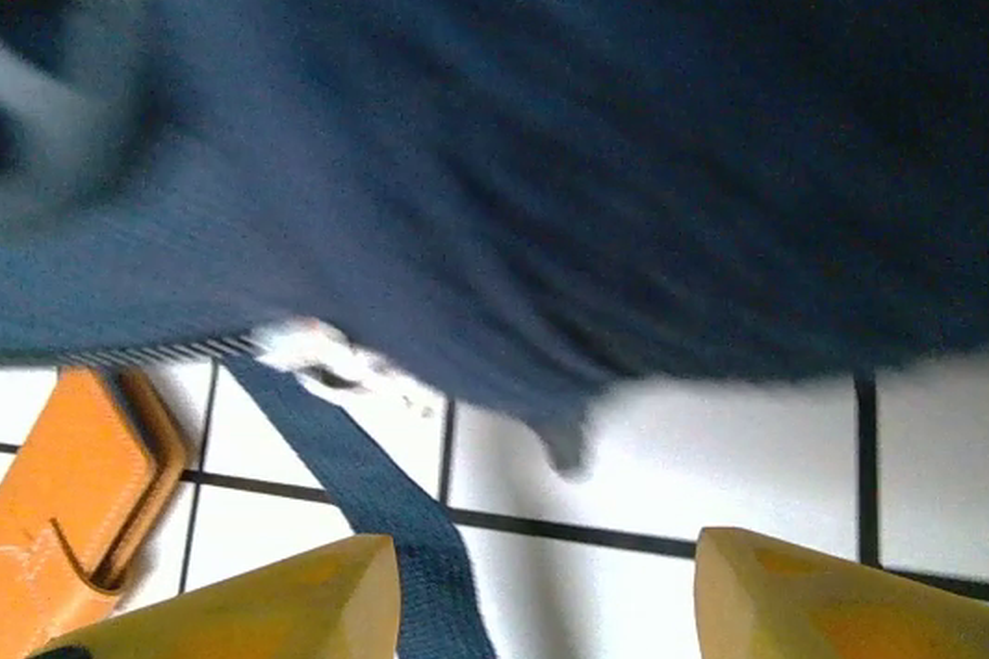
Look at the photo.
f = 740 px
what sideways move puts the gripper in line with the orange notebook?
Left by 16.3 centimeters
For alignment with the dark strap, what lateral step should the arm take?
Left by 2.2 centimeters
Hand frame: the dark strap's up/down offset from the tool axis?
Down by 8.3 centimeters
